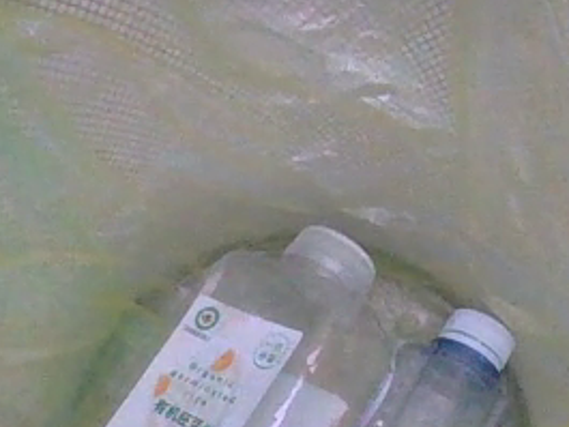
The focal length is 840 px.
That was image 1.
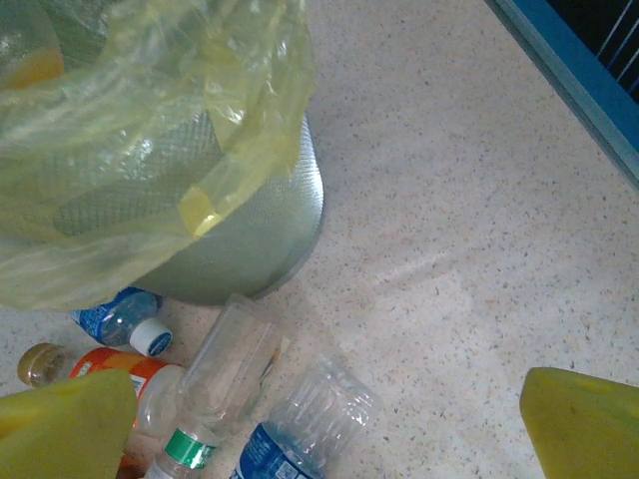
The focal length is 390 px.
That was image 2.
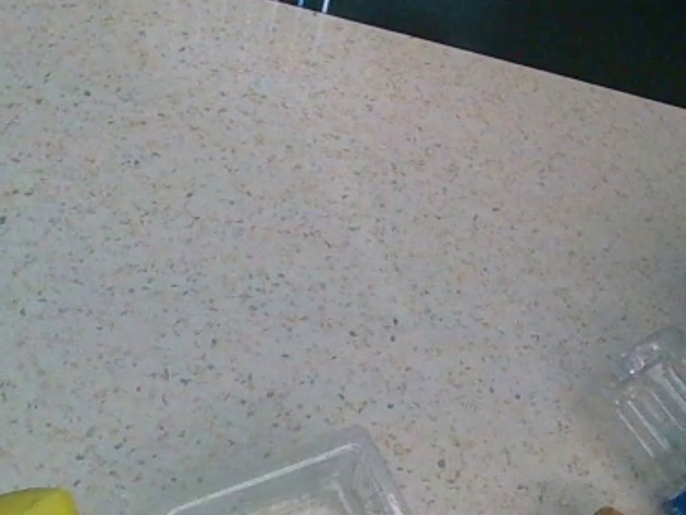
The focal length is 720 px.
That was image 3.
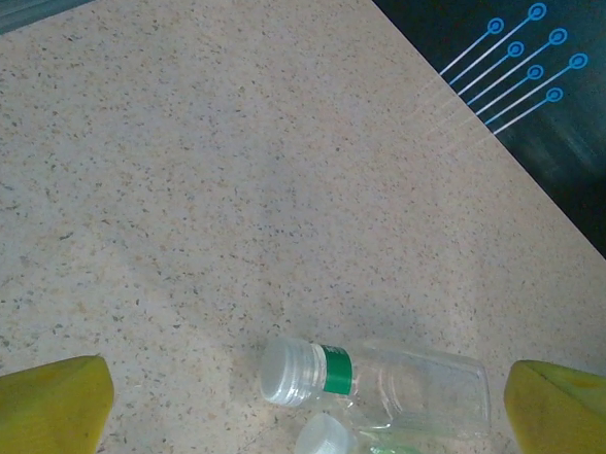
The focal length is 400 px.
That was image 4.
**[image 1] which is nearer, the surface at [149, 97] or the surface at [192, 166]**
the surface at [149, 97]

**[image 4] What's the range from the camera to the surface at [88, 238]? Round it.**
Around 25 centimeters.

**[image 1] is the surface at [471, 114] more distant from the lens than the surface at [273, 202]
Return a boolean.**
false

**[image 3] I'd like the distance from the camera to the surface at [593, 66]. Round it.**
I'd say 57 centimeters.

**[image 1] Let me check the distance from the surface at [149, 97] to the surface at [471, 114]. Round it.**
My estimate is 11 centimeters.

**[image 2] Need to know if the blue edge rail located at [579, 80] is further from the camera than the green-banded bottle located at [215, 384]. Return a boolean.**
true

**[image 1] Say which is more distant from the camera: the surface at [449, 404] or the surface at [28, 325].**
I think the surface at [449, 404].

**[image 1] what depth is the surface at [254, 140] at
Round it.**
Around 32 centimeters.

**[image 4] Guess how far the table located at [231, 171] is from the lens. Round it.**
Estimated at 32 centimeters.

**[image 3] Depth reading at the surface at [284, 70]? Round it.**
About 50 centimeters from the camera.

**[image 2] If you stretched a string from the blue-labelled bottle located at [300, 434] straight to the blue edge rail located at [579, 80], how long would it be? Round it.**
Around 46 centimeters.

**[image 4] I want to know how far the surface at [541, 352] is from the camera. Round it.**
Roughly 43 centimeters from the viewpoint.

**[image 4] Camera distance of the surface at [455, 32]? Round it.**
Roughly 50 centimeters.

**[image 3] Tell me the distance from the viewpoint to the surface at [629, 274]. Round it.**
That's 46 centimeters.

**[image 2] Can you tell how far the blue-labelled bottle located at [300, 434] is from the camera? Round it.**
31 centimeters from the camera.

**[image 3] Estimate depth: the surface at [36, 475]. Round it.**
It's 32 centimeters away.

